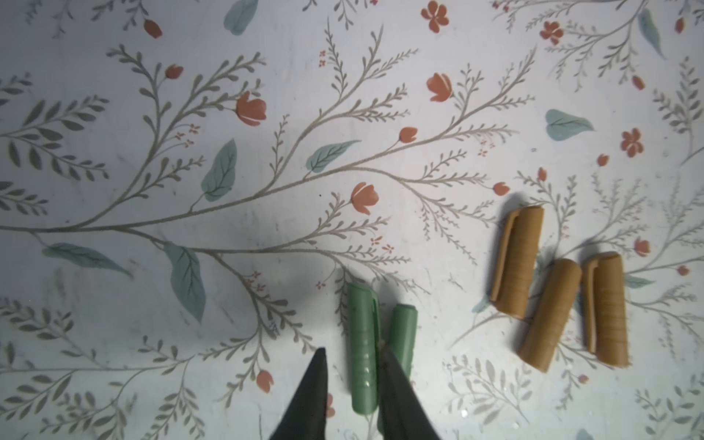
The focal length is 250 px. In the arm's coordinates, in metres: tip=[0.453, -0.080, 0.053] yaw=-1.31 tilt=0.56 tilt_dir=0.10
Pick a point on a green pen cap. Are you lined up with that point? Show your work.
Green pen cap: at (363, 343)
Where the gripper would land: (346, 333)
Gap right in the picture: about 0.008 m
Gap up in the picture: about -0.003 m
Picture right, in the arm's axes = (cos(yaw), sin(yaw)) = (cos(-1.31), sin(-1.31)) = (0.258, -0.966)
Picture up, in the arm's axes = (-sin(yaw), cos(yaw)) = (0.966, 0.258)
Move = gap right * picture right + gap up * picture up = 0.008 * (0.258, -0.966) + (-0.003) * (0.966, 0.258) = (-0.001, -0.009) m
New position = tip + move = (0.453, -0.080) + (-0.001, -0.009) = (0.452, -0.089) m
Distance to move = sqrt((-0.001)^2 + (-0.009)^2) = 0.009 m
Lined up (within 0.02 m)? 0.009 < 0.02, so yes
